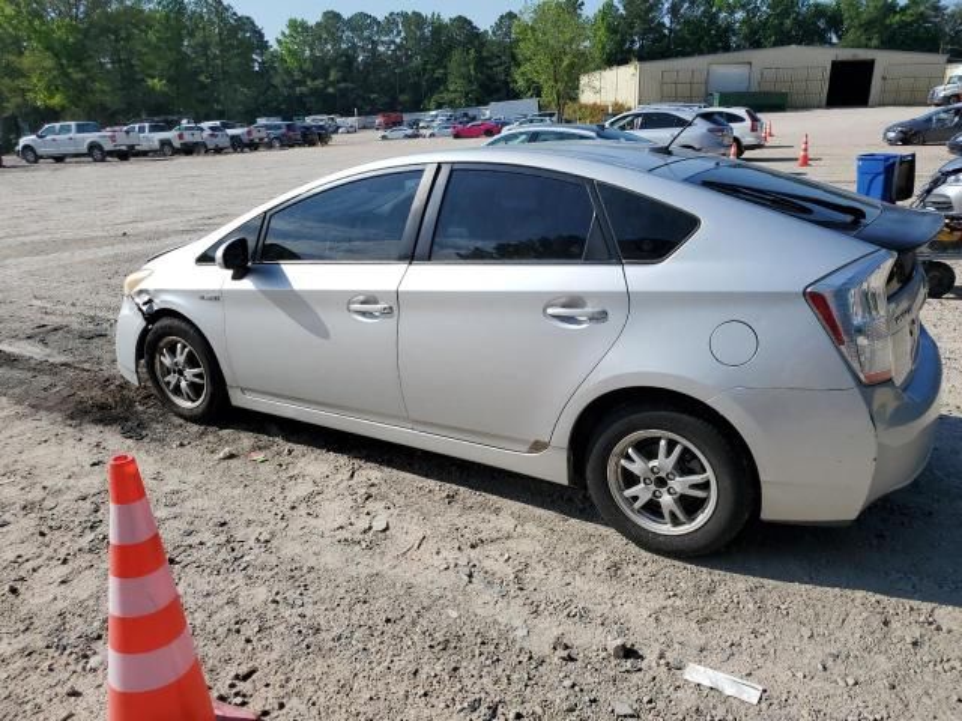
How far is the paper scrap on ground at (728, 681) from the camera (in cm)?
260.0
